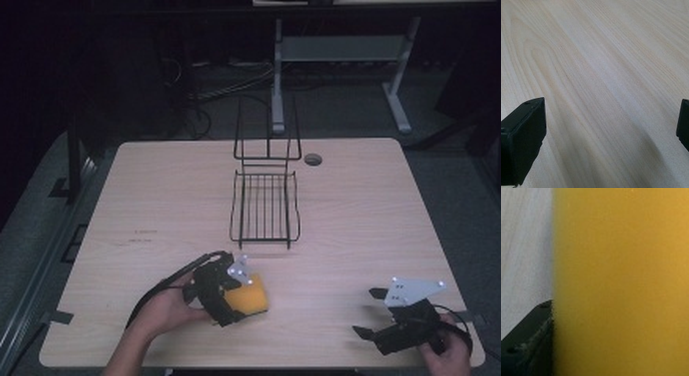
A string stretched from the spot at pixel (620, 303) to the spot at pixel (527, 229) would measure 0.067 m.
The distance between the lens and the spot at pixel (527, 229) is 0.126 m.
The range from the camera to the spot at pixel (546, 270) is 0.122 m.
